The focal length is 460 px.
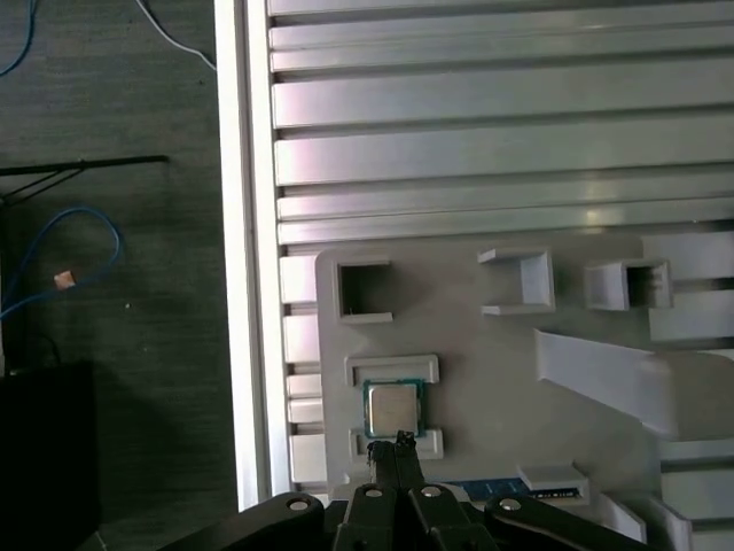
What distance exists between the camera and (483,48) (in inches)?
12.25

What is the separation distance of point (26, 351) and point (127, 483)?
42.7 cm

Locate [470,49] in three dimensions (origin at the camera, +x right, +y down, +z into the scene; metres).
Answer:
(0.071, -0.160, 0.311)

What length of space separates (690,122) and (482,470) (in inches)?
10.86

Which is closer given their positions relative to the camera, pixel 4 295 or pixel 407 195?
pixel 407 195

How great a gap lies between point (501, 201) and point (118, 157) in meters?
1.184

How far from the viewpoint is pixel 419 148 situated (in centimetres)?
30.9

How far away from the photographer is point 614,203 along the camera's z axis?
0.307 m

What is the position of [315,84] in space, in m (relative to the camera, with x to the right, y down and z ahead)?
(-0.035, -0.136, 0.311)

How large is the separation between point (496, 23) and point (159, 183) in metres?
1.076

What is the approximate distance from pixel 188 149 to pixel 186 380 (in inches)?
23.51

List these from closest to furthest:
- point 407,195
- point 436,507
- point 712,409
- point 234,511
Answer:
1. point 436,507
2. point 712,409
3. point 407,195
4. point 234,511

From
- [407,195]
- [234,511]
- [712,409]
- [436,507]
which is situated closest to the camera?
[436,507]

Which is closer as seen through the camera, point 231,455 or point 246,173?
point 246,173

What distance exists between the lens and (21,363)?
114.8cm

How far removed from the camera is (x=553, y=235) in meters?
0.306

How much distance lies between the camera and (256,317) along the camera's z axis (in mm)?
309

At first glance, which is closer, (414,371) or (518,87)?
(414,371)

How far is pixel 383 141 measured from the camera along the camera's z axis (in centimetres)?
30.9

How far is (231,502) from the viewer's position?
3.738ft

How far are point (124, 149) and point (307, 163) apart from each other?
1.095 meters

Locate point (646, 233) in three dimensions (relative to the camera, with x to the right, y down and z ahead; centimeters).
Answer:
(19.0, -3.2, 30.7)

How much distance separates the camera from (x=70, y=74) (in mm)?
1194
